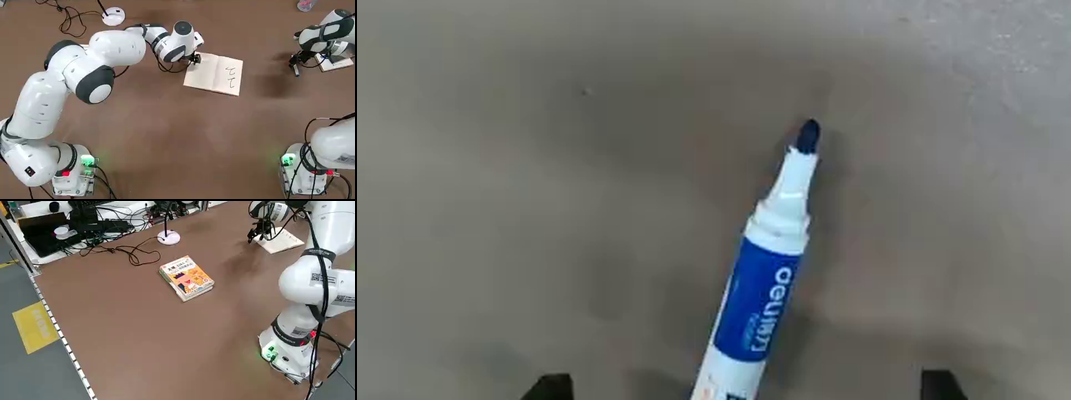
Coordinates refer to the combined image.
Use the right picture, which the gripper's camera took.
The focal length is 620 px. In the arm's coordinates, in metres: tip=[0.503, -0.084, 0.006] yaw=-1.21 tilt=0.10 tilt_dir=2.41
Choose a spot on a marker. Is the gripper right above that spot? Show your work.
Marker: at (737, 358)
Where the gripper would land: (752, 378)
Error right in the picture: about -0.002 m
Error up in the picture: about 0.010 m
Picture right, in the arm's axes = (cos(yaw), sin(yaw)) = (cos(-1.21), sin(-1.21)) = (0.353, -0.936)
Picture up, in the arm's axes = (-sin(yaw), cos(yaw)) = (0.936, 0.353)
Move = error right * picture right + error up * picture up = -0.002 * (0.353, -0.936) + 0.010 * (0.936, 0.353) = (0.009, 0.005) m
Target = tip + move = (0.503, -0.084) + (0.009, 0.005) = (0.512, -0.079) m
Distance to move = sqrt(0.009^2 + 0.005^2) = 0.010 m
Lined up (within 0.02 m)? 0.010 < 0.02, so yes
